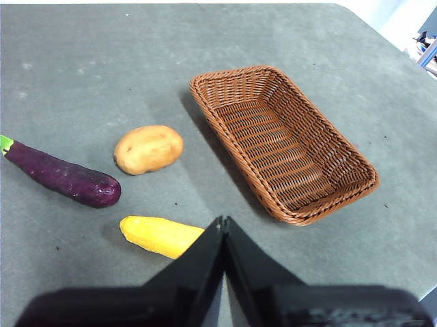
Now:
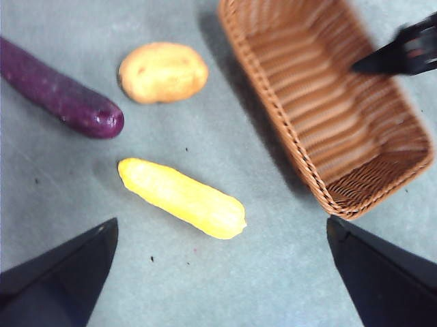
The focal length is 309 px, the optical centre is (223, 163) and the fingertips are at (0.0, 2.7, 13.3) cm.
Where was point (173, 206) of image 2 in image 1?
[166, 247]
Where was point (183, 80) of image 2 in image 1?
[162, 149]
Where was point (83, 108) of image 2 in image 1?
[88, 184]
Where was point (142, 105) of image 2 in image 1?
[136, 176]
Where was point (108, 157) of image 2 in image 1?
[112, 220]
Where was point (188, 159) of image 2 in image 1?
[178, 211]
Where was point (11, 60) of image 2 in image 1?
[33, 160]
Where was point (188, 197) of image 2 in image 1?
[178, 237]
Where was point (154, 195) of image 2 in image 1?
[149, 241]
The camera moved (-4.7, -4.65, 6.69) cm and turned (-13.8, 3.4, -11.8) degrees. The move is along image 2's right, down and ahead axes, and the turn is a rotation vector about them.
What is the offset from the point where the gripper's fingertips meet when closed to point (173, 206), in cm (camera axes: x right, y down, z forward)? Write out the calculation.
Match in image 1: (166, 247)
Lens distortion: small
Without the rotation = (166, 247) rotated by (13.8, -3.4, 11.8) degrees = (141, 157)
Shift in y = 157 - 206 = -49 px
Pixels from centre = 157 - 163 = -6 px
Depth = (focal length × move down - pixels from centre × move ahead) / shift = (309 × (-4.65) - (-6) × 6.69) / (-49) = (-1436.85 - (-40.14)) / (-49) = -1396.71 / (-49) = 28.5 cm
Right of the camera = (x - centre x) × depth / focal length = (173 - 223) × 28.5 / 309 = -4.6 cm
Down from the camera = (y - centre y) × depth / focal length = (206 - 163) × 28.5 / 309 = 4.0 cm
Offset = (right, down, depth) - fingertips = (-4.6, 4.0, 28.5) - (0.0, 2.7, 13.3) = (-4.6, 1.3, 15.2) cm
Between the fingers? no
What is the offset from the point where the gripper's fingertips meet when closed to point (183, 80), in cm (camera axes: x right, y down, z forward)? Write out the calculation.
Match in image 1: (162, 149)
Lens distortion: small
Without the rotation = (162, 149) rotated by (13.8, -3.4, 11.8) degrees = (152, 57)
Shift in x = 152 - 183 = -31 px
Pixels from centre = 152 - 223 = -71 px
Depth = (focal length × move right - pixels from centre × move ahead) / shift = (309 × (-4.7) - (-71) × 6.69) / (-31) = (-1452.3 - (-474.99)) / (-31) = -977.31 / (-31) = 31.5 cm
Right of the camera = (x - centre x) × depth / focal length = (183 - 223) × 31.5 / 309 = -4.1 cm
Down from the camera = (y - centre y) × depth / focal length = (80 - 163) × 31.5 / 309 = -8.5 cm
Offset = (right, down, depth) - fingertips = (-4.1, -8.5, 31.5) - (0.0, 2.7, 13.3) = (-4.1, -11.2, 18.2) cm
Between the fingers? no
